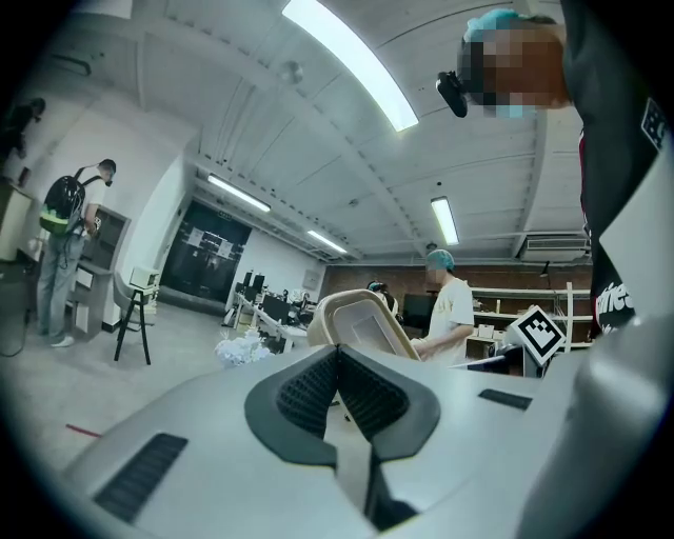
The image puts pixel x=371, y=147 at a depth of 1.73 metres.
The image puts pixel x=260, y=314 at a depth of 2.23 metres.
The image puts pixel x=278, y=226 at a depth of 4.39 metres.
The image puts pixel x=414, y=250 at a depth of 4.25 metres.
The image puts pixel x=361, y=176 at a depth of 2.02 metres.
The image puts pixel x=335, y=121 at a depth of 1.47 metres.
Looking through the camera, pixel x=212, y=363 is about 1.63 metres away.
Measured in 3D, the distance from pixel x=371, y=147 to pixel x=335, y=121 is 0.56 metres.
